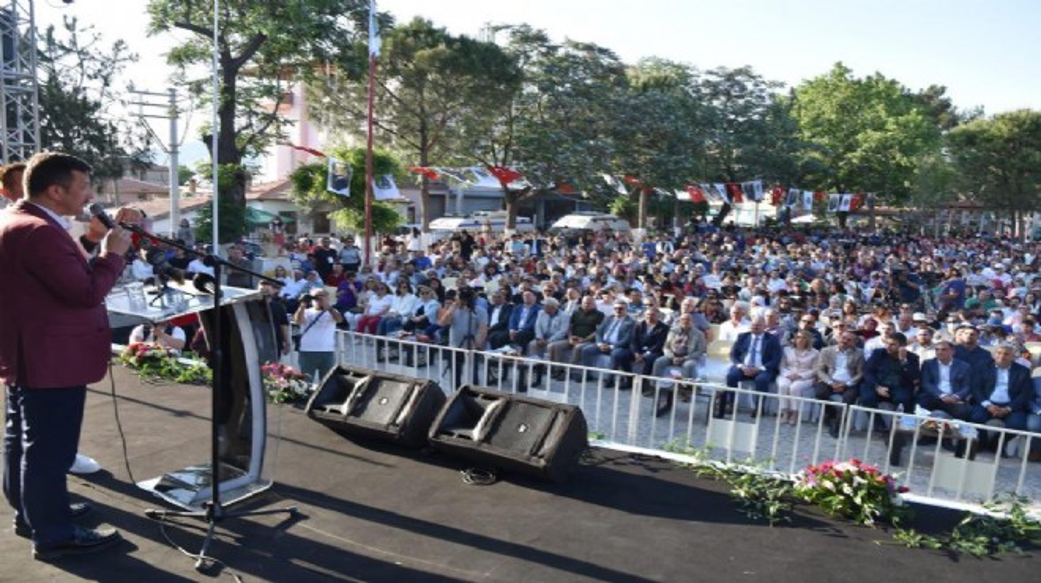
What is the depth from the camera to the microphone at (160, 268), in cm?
357.2
